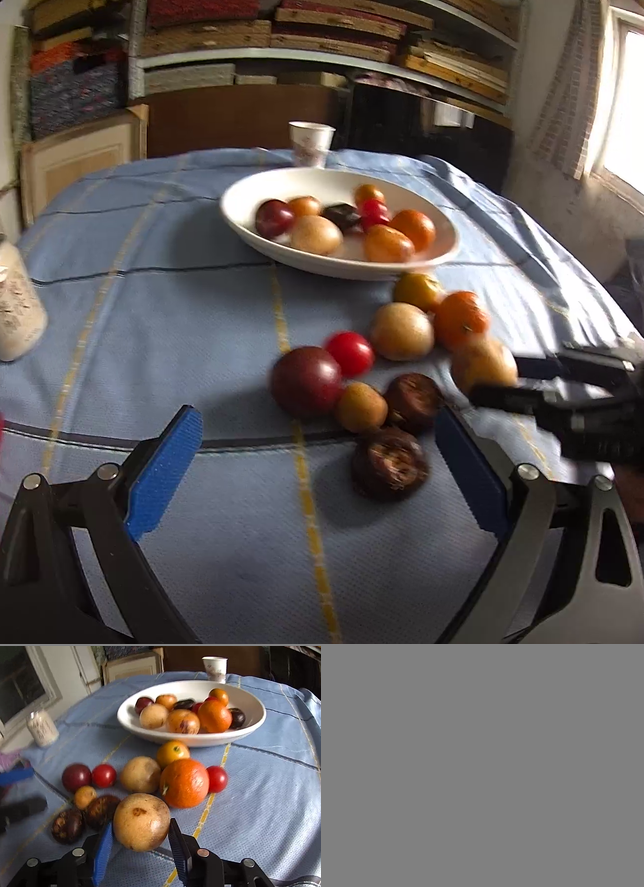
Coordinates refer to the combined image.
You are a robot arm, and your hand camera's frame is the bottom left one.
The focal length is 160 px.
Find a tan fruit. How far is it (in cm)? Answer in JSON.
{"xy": [142, 822], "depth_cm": 10.5}
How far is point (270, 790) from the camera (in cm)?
13.2
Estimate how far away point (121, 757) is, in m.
0.228
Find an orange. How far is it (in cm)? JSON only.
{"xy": [184, 783], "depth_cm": 12.4}
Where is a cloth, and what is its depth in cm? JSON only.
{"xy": [269, 802], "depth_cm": 12.5}
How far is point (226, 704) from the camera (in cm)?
23.1
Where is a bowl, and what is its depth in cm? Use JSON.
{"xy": [251, 727], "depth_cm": 14.9}
